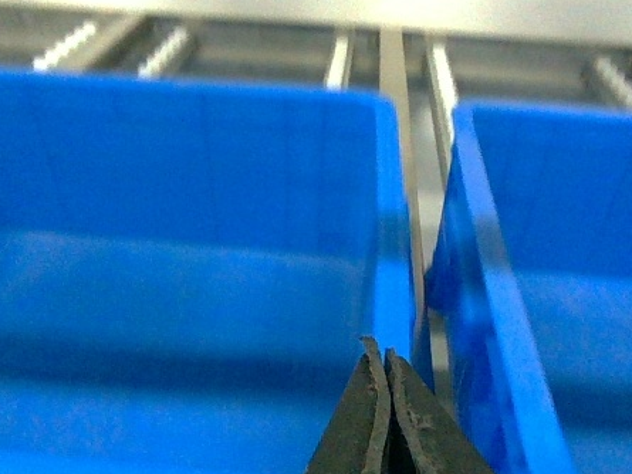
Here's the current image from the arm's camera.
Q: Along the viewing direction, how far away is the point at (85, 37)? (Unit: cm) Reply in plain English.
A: The distance from the camera to the point at (85, 37) is 98.4cm.
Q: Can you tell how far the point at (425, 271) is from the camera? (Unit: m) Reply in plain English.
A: The camera sees the point at (425, 271) at a depth of 0.510m.
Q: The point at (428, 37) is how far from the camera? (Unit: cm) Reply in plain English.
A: The z-distance from the camera to the point at (428, 37) is 99.7cm.
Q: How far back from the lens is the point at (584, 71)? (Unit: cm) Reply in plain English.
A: The point at (584, 71) is at a depth of 98.7cm.
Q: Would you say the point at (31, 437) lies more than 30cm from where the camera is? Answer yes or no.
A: yes
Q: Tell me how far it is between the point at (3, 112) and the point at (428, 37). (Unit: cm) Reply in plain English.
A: The distance from the point at (3, 112) to the point at (428, 37) is 74.6cm.
